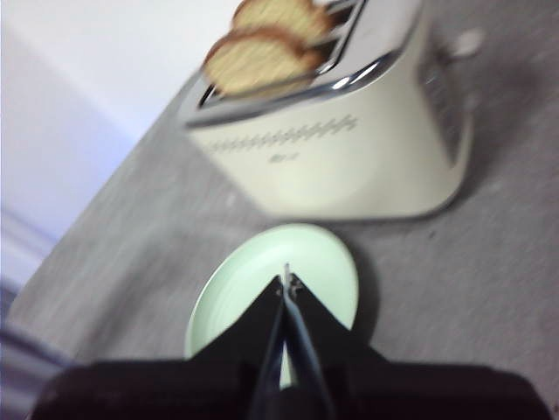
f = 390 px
### How far away does pixel (369, 48) sit from the point where this was shot? I need it in mm. Digits only.
285

### Where along the depth axis is pixel (258, 248), counting from the camera? I need it in mm. Digits only.
470

### Need the camera-distance difference: pixel (459, 340) minus pixel (269, 338). I need it in mm. Digits only.
217

### What's the z-distance of pixel (472, 104) from the camera? I need it in mm. Digits only.
454

### In this picture, how far from the camera is pixel (535, 268)? I need it in mm. Digits only.
309

